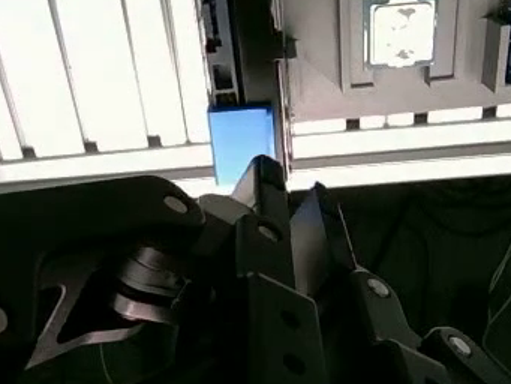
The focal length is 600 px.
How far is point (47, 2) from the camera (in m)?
0.32
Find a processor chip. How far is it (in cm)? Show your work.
Location: (402, 21)
Endpoints: (364, 29), (433, 29)
Span in the image = 433 - 364 = 69 px
True span: about 3.5 cm
Distance from the camera = focal length * true span / span in the image = 600 * 3.5 / 69 = 30.4 cm
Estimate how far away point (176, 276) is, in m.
0.11
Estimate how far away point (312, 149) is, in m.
0.36
